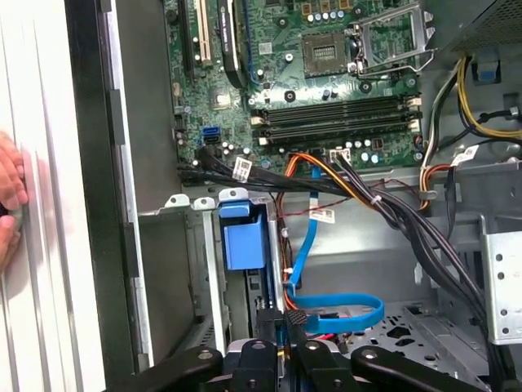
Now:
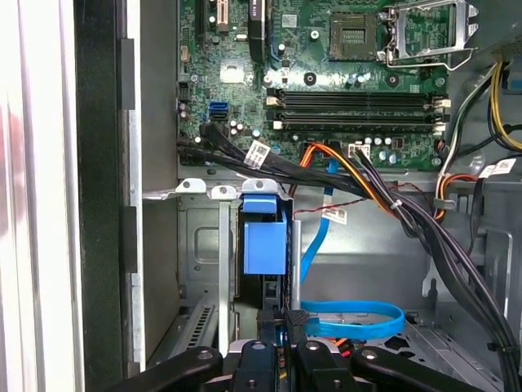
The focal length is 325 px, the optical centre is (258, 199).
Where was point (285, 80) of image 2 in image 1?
[267, 100]
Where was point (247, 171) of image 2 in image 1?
[237, 185]
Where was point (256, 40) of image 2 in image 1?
[231, 71]
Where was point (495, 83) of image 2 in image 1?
[461, 77]
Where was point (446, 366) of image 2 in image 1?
[443, 349]
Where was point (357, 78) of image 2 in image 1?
[333, 90]
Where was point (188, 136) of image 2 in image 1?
[186, 161]
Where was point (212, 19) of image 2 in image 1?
[197, 57]
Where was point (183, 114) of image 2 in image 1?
[180, 142]
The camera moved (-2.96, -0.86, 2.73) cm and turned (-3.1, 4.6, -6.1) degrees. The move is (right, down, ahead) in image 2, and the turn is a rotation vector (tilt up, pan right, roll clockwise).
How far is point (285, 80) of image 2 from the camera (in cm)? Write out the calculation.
In image 1: (267, 100)
Lens distortion: small
Corrected for the turn = (267, 100) rotated by (3.1, -4.6, 6.1) degrees = (252, 81)
Parallax in x = 252 − 285 = -33 px
Pixels from centre = 252 − 258 = -6 px
Depth = (focal length × move right − pixels from centre × move ahead) / parallax = (325 × (-2.96) − (-6) × 2.73) / (-33) = (-962 − (-16.38)) / (-33) = -945.62 / (-33) = 28.7 cm
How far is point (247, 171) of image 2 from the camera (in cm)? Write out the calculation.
In image 1: (237, 185)
Lens distortion: small
Corrected for the turn = (237, 185) rotated by (3.1, -4.6, 6.1) degrees = (213, 164)
Parallax in x = 213 − 247 = -34 px
Pixels from centre = 213 − 258 = -45 px
Depth = (focal length × move right − pixels from centre × move ahead) / parallax = (325 × (-2.96) − (-45) × 2.73) / (-34) = (-962 − (-122.85)) / (-34) = -839.15 / (-34) = 24.7 cm
